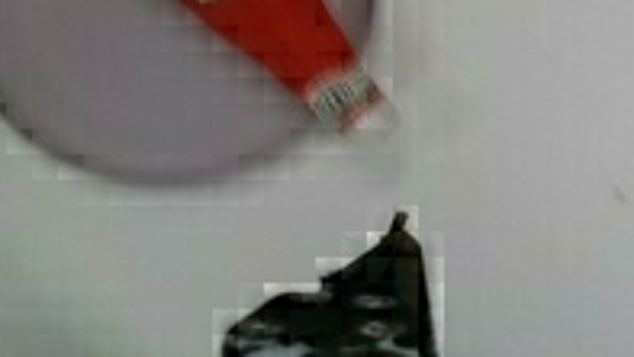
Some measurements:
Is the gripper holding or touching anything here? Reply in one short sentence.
No gripper can be clearly made out, so nothing is plainly being held or touched.

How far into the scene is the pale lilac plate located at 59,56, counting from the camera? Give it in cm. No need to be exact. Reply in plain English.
Looks like 58 centimetres.

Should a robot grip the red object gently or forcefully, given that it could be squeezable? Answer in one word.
Gently

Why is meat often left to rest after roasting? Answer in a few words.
So it keeps its juices

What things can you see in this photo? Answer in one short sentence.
A red object with a striped band near its tip, a round pale purple-grey shape like a plate, and a dark pointed object, all against a pale surface.

